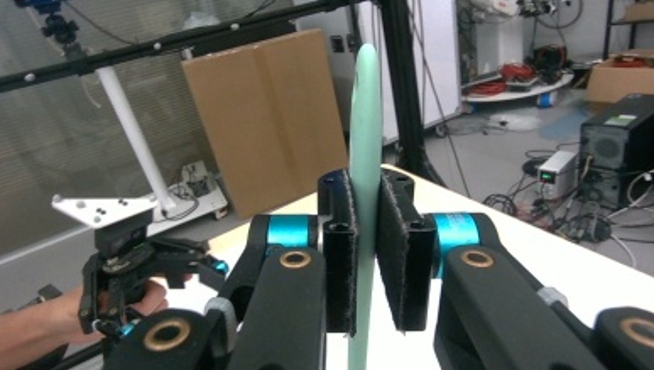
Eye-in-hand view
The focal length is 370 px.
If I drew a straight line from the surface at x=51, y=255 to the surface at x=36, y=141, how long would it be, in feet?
2.4 ft
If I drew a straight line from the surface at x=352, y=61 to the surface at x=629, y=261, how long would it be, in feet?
5.7 ft
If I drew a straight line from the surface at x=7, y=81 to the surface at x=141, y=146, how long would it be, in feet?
3.5 ft
